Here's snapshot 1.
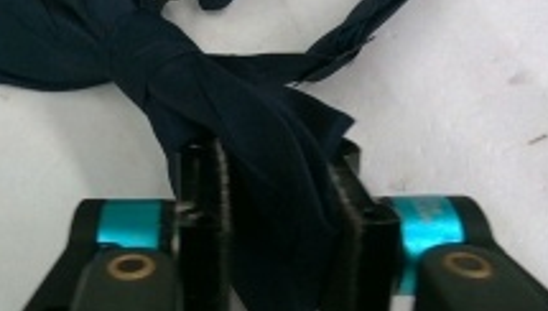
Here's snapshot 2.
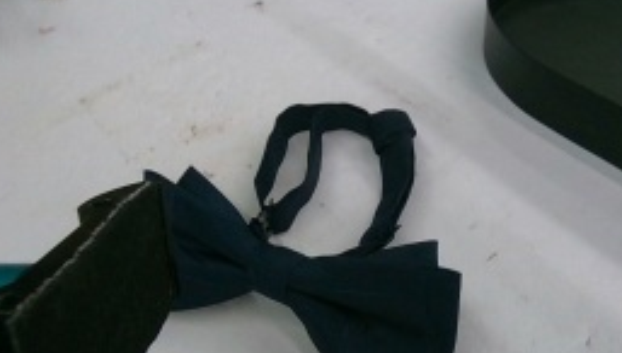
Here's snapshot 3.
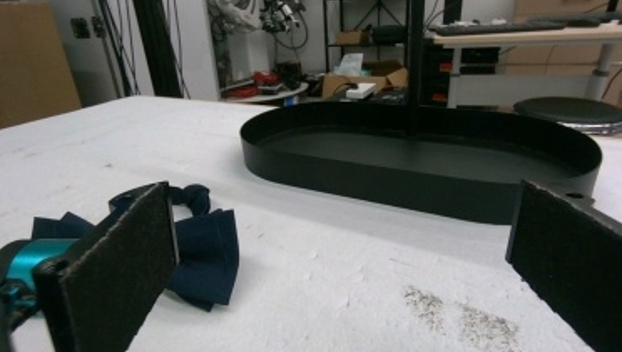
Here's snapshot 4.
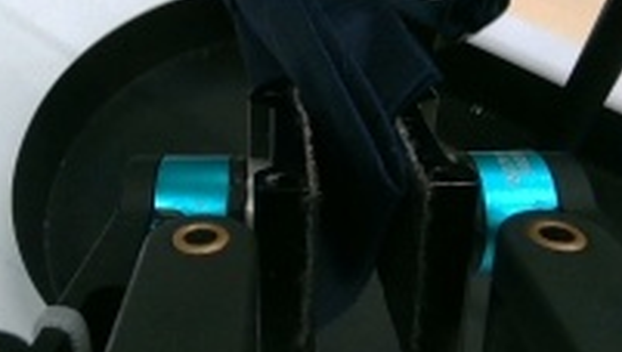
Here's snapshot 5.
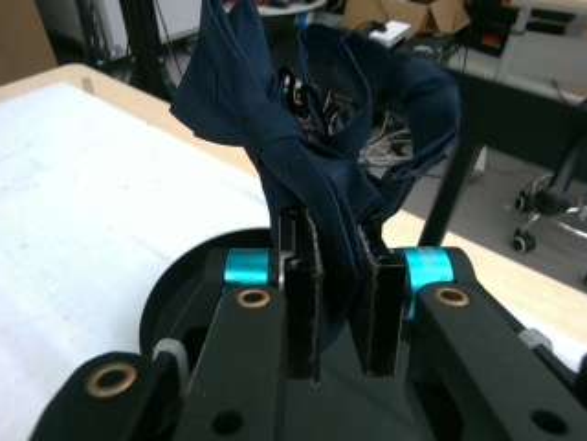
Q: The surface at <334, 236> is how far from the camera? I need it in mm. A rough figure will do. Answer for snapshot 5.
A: ~92 millimetres
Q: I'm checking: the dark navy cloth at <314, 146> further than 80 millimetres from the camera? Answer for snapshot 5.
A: yes
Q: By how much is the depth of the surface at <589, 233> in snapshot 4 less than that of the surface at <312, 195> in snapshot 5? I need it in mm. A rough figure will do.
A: 24 millimetres
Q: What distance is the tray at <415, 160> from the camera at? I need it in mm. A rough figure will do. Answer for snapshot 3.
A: ~332 millimetres
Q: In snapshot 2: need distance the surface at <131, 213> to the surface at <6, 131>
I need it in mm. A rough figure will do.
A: ~240 millimetres
